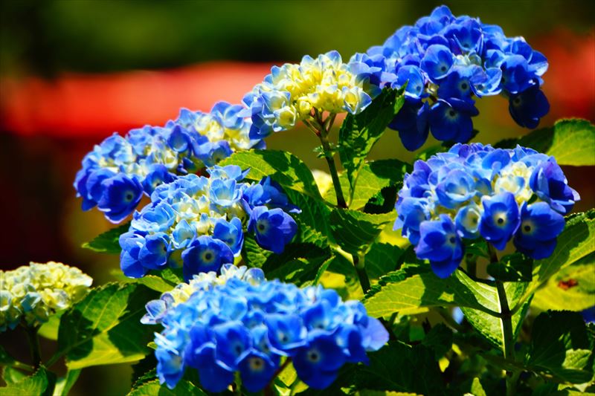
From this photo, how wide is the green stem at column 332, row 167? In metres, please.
0.005m
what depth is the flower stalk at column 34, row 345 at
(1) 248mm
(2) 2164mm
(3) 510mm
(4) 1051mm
4
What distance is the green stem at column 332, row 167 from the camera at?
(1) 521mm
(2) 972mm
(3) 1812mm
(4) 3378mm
2
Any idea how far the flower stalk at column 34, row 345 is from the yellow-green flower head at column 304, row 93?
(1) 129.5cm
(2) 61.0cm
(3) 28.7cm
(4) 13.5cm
3
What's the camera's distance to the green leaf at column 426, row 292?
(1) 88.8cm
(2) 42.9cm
1
